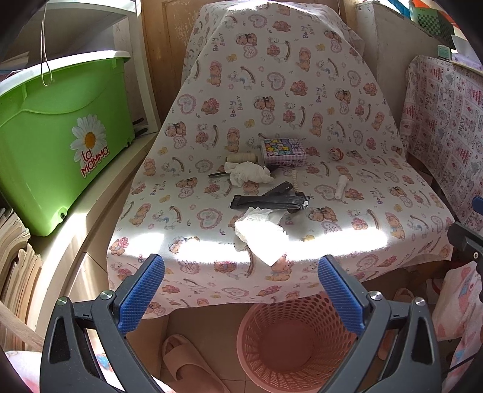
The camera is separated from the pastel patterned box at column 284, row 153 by 29.2 cm.
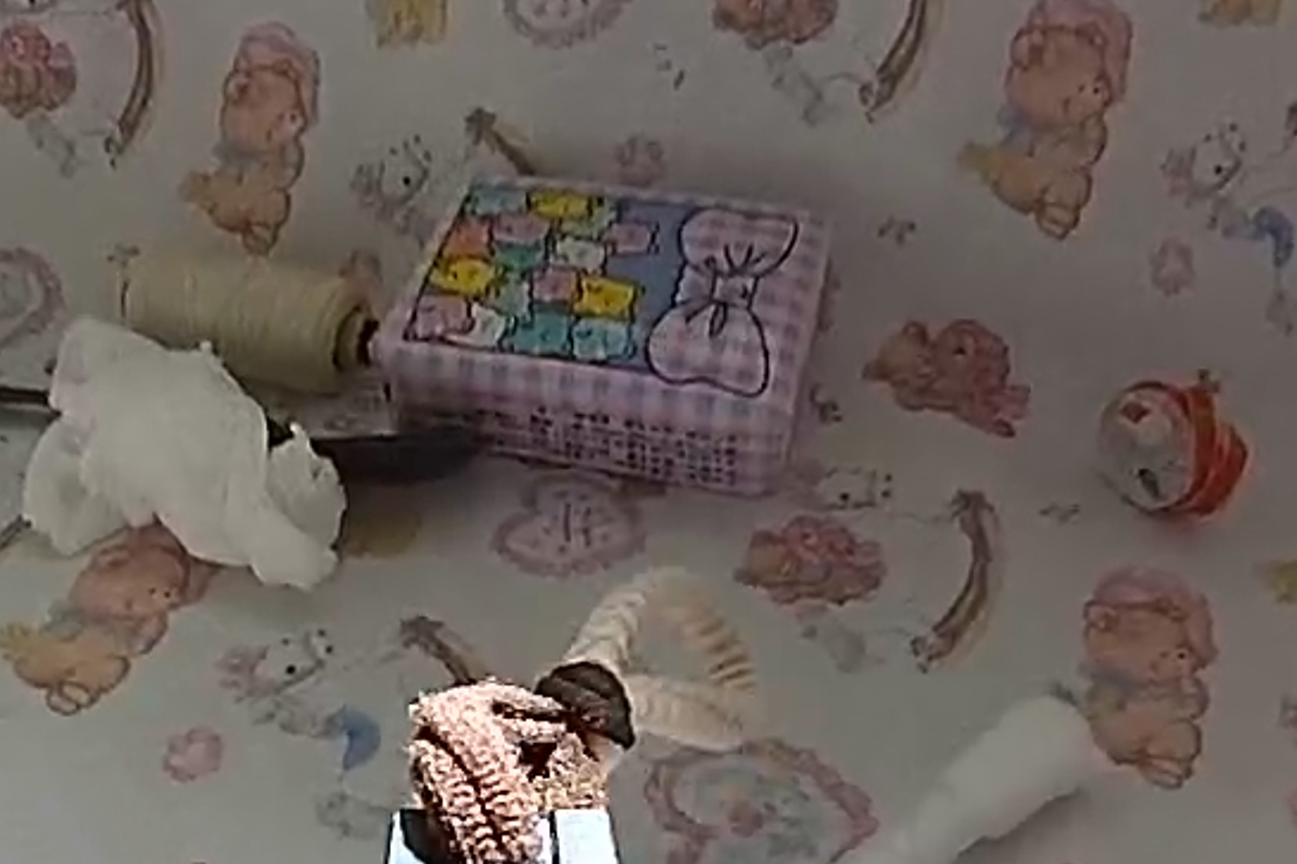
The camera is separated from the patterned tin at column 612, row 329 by 25.0 cm.
